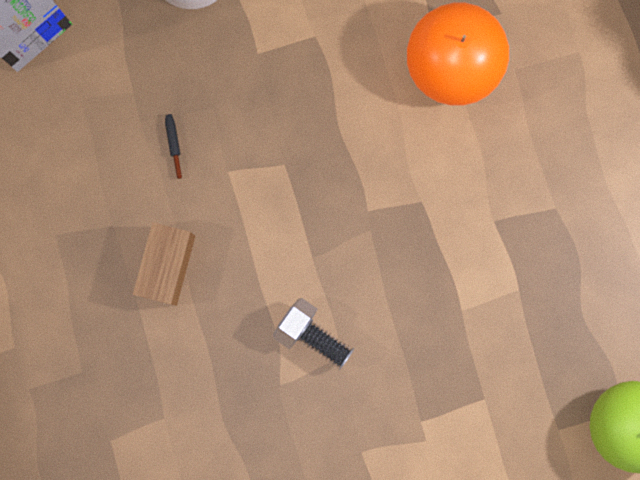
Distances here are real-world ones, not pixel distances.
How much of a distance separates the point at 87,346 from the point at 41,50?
22.8cm

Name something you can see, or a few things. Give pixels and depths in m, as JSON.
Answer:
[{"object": "bolt", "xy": [309, 333], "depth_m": 0.748}, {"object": "plug", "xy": [173, 143], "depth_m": 0.780}]

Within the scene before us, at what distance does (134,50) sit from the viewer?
0.796 metres

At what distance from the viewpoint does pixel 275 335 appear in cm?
75.0

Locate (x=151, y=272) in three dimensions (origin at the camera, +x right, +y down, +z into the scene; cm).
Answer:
(-12.1, 2.3, 75.0)

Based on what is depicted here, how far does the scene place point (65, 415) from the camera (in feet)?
2.519

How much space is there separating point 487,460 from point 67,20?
45.2cm

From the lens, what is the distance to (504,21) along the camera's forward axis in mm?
791

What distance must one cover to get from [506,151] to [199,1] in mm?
257

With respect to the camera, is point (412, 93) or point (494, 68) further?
point (412, 93)

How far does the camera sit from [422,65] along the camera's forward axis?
28.88 inches

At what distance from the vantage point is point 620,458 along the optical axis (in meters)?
0.709

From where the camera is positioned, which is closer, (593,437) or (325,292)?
(593,437)

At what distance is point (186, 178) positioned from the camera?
2.574 feet

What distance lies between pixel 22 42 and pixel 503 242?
38.3 cm

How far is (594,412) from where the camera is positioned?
72.6 centimetres

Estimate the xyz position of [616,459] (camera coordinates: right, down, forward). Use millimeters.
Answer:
(202, 150, 712)
